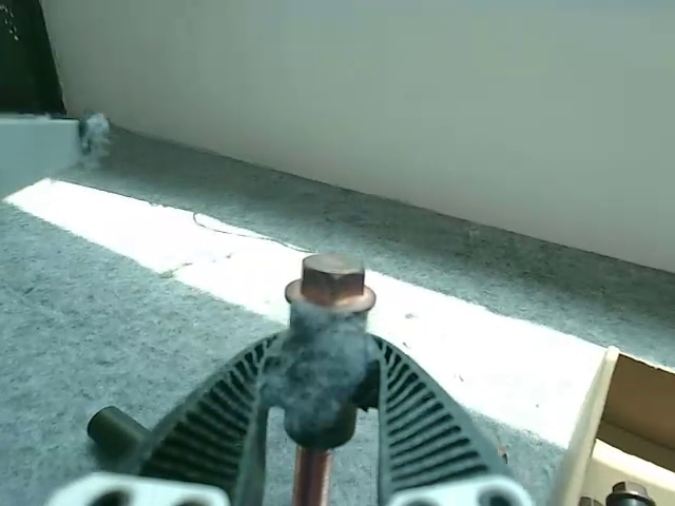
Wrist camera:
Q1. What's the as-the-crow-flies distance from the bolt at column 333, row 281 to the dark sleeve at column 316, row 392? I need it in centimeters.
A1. 2.6 cm

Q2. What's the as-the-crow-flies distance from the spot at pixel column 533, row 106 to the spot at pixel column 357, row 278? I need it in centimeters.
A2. 36.4 cm

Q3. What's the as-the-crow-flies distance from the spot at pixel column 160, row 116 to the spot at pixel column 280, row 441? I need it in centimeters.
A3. 50.1 cm

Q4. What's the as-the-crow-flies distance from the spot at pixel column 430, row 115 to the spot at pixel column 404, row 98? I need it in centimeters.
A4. 3.1 cm

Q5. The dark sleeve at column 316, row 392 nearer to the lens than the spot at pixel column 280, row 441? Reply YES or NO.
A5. YES

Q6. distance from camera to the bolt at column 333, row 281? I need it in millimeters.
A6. 105 mm

